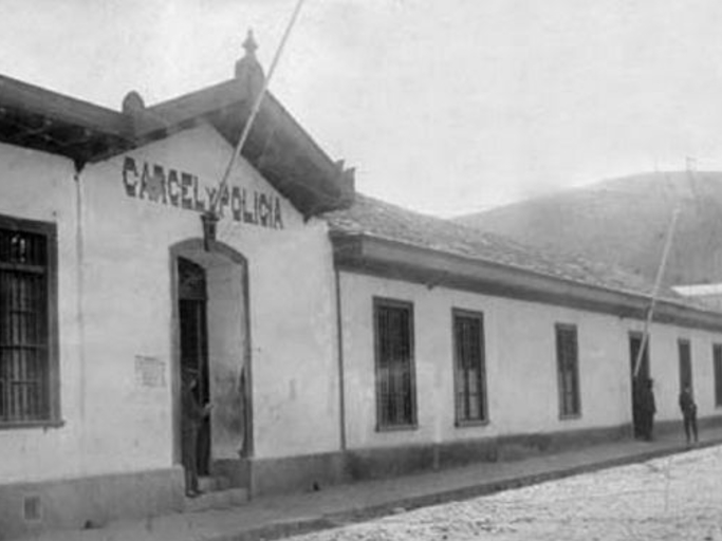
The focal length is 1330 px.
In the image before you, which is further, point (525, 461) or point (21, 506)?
point (525, 461)

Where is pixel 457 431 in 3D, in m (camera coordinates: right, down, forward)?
(1.44, 2.42, 19.90)

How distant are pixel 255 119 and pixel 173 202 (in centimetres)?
175

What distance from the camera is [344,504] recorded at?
539 inches

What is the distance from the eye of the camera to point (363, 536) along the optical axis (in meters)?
11.3

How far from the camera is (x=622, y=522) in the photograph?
11482mm

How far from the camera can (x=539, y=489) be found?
16.1 m

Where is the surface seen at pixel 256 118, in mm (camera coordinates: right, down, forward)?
(-1196, -1734, 15181)

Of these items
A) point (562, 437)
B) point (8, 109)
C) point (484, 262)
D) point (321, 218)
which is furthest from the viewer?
point (562, 437)

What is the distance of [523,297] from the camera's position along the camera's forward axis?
2287 centimetres

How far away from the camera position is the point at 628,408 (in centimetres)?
2751

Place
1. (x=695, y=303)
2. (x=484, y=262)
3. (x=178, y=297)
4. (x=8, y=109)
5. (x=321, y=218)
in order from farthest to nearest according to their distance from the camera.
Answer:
(x=695, y=303)
(x=484, y=262)
(x=321, y=218)
(x=178, y=297)
(x=8, y=109)

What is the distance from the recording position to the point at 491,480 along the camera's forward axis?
16.7 metres

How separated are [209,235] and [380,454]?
184 inches

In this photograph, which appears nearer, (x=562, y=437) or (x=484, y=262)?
(x=484, y=262)

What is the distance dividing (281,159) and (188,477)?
401cm

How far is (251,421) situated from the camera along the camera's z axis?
14962 millimetres

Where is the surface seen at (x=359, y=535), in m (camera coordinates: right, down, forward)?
(-0.01, 2.27, 11.39)

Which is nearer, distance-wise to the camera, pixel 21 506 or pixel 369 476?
pixel 21 506

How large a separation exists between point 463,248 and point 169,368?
9.08 m

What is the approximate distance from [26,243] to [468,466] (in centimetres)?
953

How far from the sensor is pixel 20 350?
11801 mm

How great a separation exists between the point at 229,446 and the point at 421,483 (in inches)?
106
